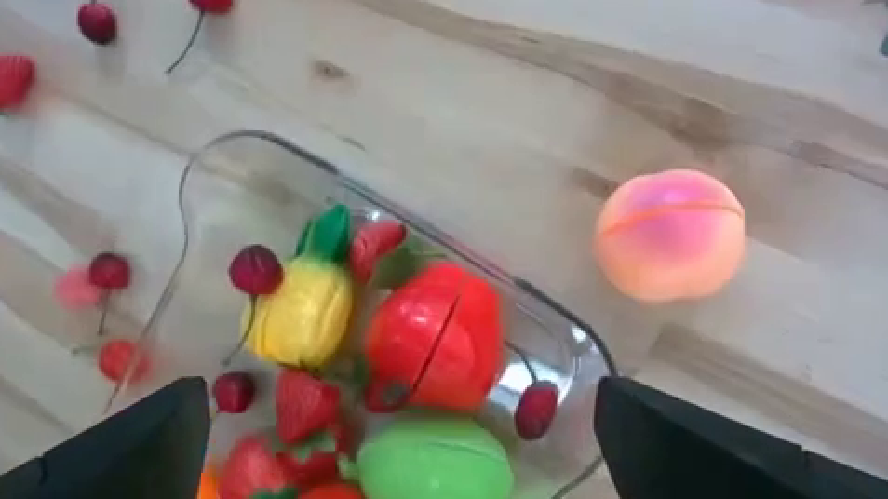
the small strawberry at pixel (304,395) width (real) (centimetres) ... 2.9
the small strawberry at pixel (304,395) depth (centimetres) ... 27.4
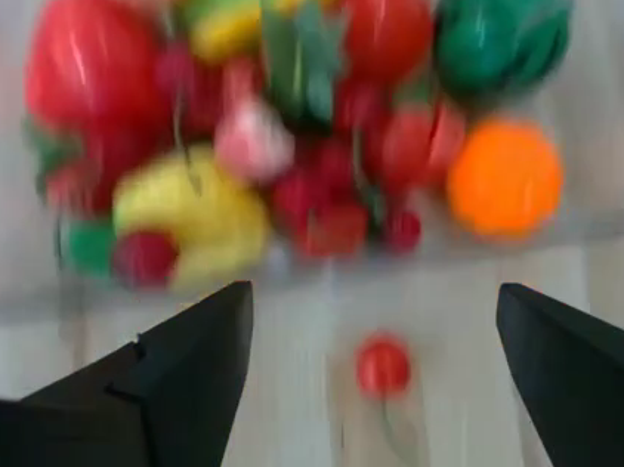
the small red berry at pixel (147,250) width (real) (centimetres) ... 2.0
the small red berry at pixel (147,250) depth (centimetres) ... 15.7
